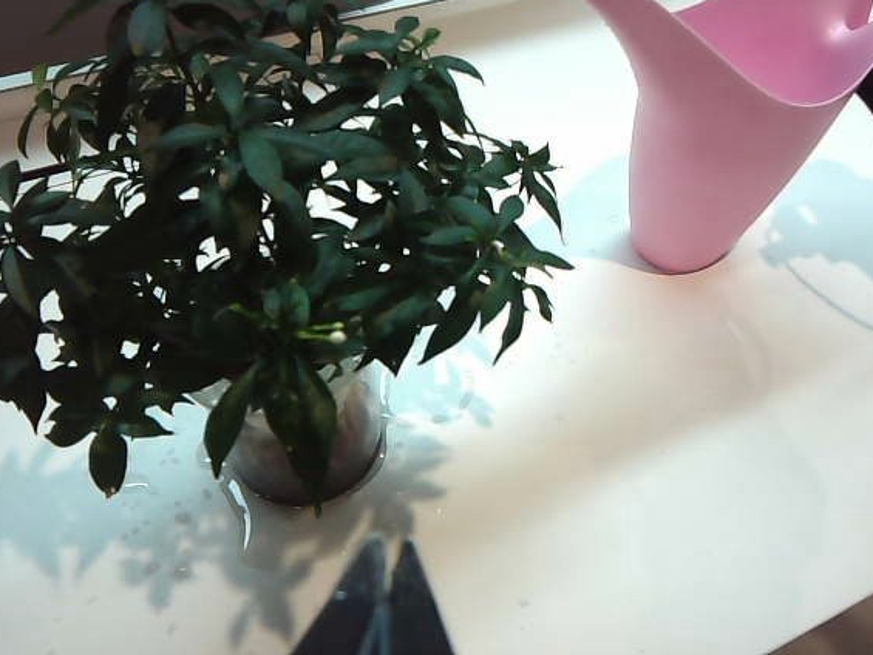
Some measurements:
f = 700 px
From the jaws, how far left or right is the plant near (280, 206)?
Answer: Maybe 0.042 metres left.
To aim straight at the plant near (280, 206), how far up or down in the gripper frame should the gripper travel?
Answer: You need 0.004 metres up.
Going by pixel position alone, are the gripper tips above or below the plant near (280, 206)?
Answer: In the picture, the gripper tips are below the plant near (280, 206).
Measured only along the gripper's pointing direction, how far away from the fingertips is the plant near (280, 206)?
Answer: Roughly 0.117 metres.
